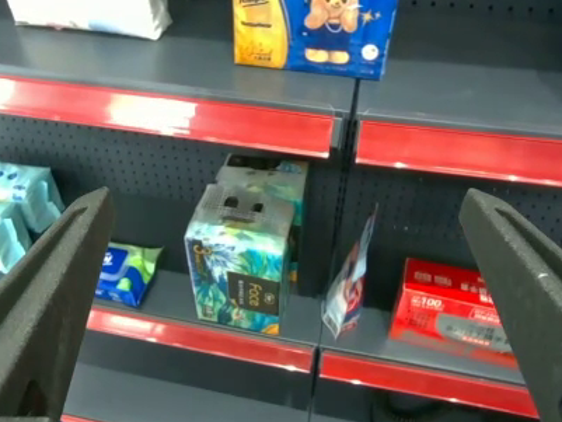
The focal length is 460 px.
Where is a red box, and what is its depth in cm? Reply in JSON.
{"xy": [444, 309], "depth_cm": 64.3}
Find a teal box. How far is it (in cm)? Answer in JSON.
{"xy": [238, 227], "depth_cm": 61.5}
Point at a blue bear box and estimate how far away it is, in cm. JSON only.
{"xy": [314, 7], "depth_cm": 45.1}
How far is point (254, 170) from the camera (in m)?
0.713
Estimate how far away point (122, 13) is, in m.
0.545
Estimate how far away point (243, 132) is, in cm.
45.6
